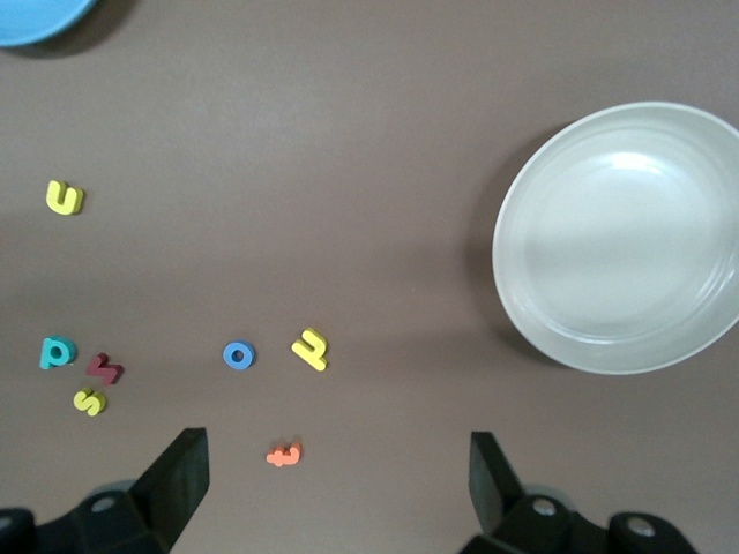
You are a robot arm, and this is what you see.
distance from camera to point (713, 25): 30.8 centimeters.
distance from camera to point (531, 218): 33.8 centimeters.
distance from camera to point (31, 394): 41.2 centimeters.
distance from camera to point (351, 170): 34.7 centimeters.
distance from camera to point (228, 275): 37.4 centimeters.
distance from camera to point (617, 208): 33.5 centimeters.
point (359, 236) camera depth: 35.8 centimeters.
